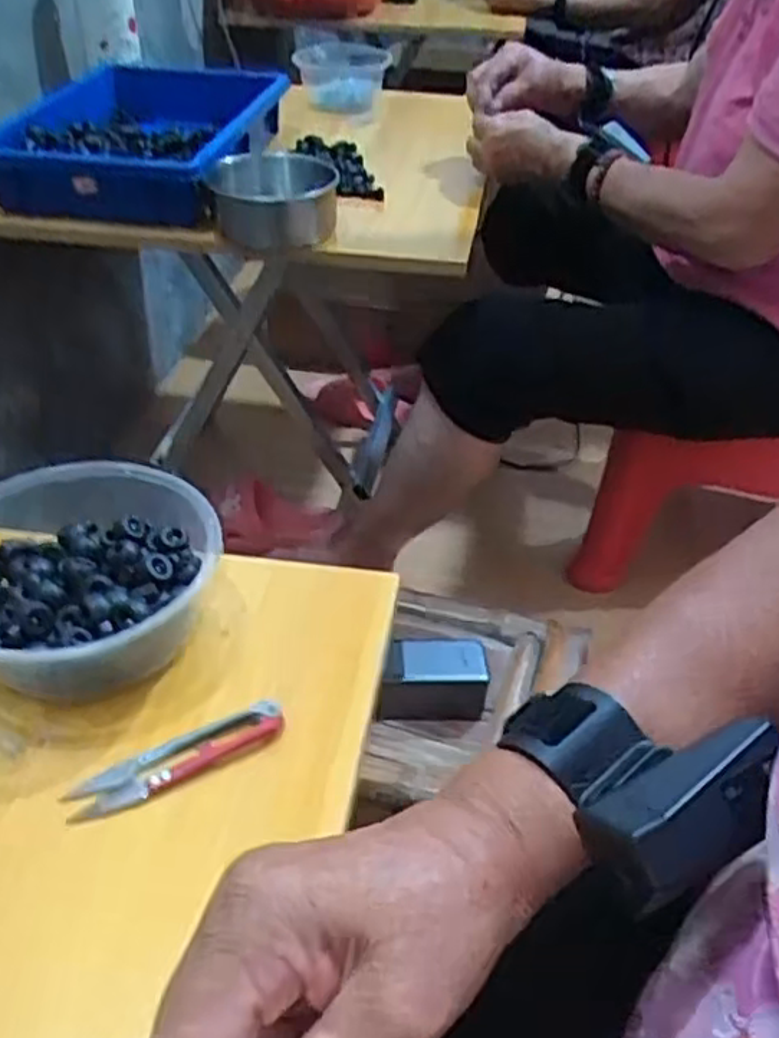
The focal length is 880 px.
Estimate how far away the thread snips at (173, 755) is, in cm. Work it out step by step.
Opposite edges: (68, 817), (284, 717)
Physical size ≈ 11.0 cm
Apparent size = √((284 − 68)² + (817 − 717)²) = 238 px
Distance from the camera = focal length × physical size ÷ apparent size = 880 × 11.0 ÷ 238 = 40.7 cm
